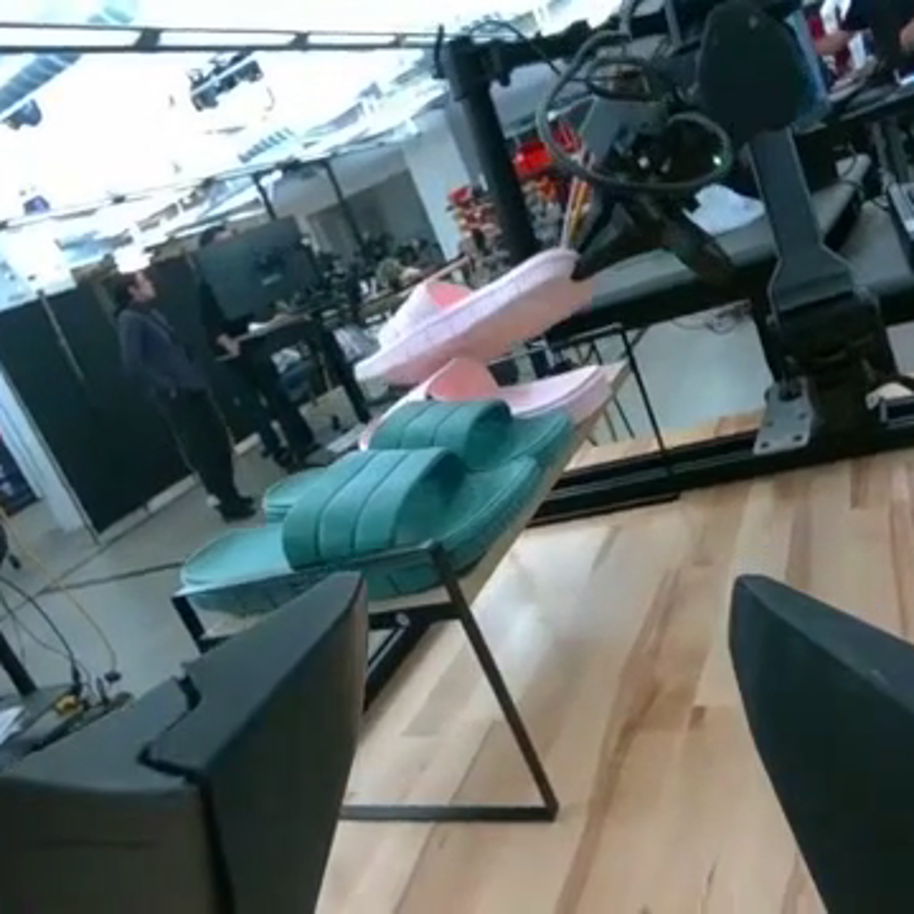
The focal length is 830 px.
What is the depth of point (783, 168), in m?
0.708
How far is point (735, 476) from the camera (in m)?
0.779
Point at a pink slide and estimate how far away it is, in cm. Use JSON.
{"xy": [450, 321], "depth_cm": 65.7}
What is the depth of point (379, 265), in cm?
500.3
